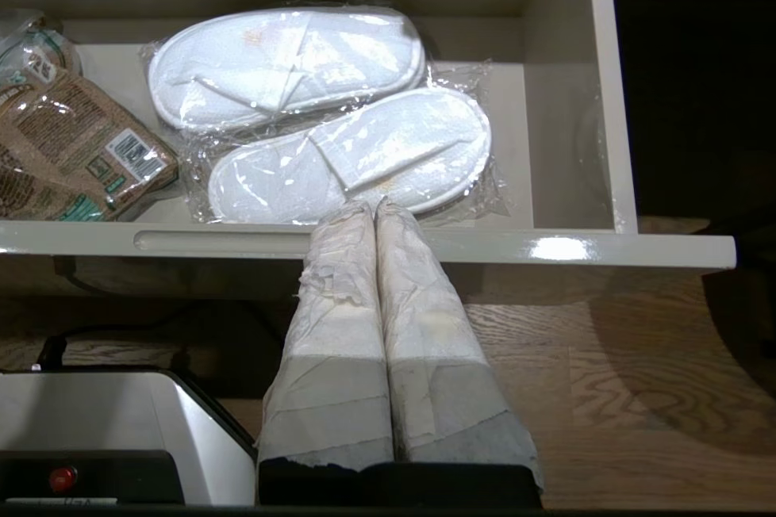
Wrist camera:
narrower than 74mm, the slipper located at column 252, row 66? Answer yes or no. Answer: no
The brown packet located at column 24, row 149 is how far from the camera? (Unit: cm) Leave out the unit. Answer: 48.9
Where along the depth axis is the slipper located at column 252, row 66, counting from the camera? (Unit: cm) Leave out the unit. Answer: 50.8
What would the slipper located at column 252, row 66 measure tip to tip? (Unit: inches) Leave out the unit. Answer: 11.0
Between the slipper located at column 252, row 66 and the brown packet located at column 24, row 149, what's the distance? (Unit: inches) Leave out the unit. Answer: 9.2
